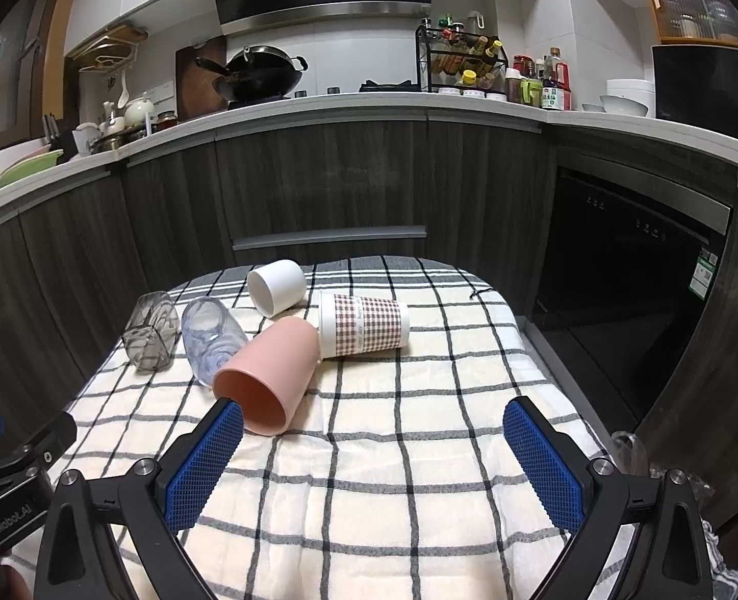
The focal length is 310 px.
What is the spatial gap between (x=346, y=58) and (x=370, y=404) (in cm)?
137.7

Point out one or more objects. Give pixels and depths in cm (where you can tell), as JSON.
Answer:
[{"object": "square clear glass", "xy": [150, 331]}, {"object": "plaid paper cup", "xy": [365, 324], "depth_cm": 31.0}, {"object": "dark oven door", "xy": [618, 285], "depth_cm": 56.4}, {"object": "pink cup", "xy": [265, 373], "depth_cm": 22.5}, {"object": "clear blue-patterned glass", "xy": [213, 340]}, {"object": "white cup", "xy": [277, 285], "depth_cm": 38.6}]

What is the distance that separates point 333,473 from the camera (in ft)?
0.704

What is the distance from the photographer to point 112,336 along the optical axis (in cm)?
72.4

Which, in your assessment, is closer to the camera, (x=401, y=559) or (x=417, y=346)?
(x=401, y=559)

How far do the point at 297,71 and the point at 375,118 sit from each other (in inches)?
16.69

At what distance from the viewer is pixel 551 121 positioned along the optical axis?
0.686 m

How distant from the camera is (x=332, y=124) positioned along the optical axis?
73.2cm

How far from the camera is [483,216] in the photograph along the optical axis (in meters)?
0.871

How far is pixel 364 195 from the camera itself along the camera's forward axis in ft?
2.754

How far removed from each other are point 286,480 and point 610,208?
802 millimetres

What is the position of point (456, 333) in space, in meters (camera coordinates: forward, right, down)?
(0.368, 0.105, 0.040)

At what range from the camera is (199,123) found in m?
0.673

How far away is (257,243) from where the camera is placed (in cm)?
88.5

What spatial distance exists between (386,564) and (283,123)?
88.8 centimetres

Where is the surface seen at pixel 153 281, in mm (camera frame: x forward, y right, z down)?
(930, -767, -70)

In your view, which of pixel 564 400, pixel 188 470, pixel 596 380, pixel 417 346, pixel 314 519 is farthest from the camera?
pixel 596 380

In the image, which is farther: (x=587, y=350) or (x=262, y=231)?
(x=262, y=231)
